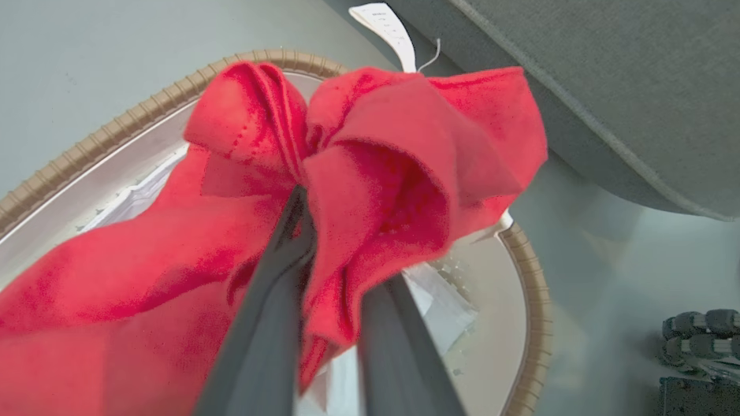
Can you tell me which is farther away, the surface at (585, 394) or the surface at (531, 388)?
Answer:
The surface at (585, 394).
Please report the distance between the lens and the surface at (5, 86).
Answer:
27.0 centimetres.
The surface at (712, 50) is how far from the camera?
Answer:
23.5 centimetres.
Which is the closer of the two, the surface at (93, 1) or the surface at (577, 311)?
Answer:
The surface at (93, 1).
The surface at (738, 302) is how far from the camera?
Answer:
50.3 centimetres.
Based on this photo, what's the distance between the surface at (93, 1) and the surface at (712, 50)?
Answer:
47.4 centimetres.
